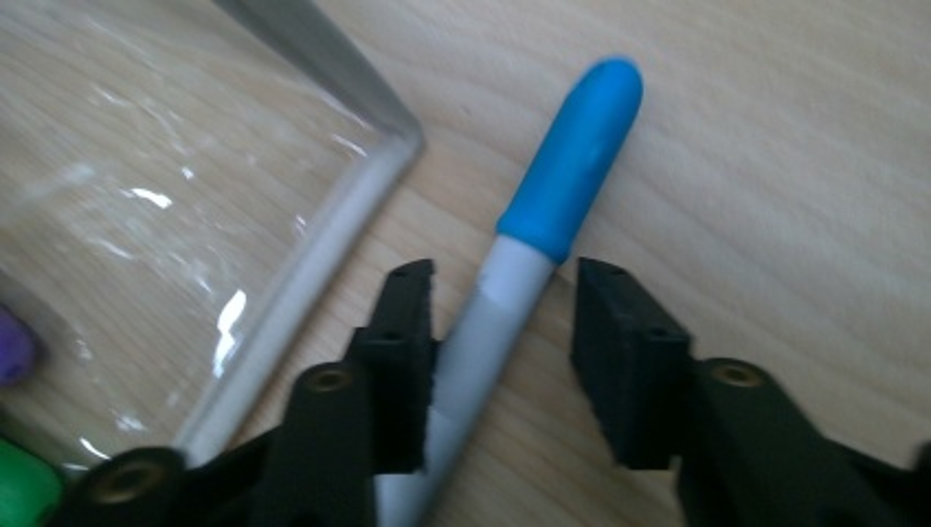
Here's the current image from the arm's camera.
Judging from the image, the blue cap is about 1.9 in long.
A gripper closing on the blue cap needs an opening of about 0.6 in.
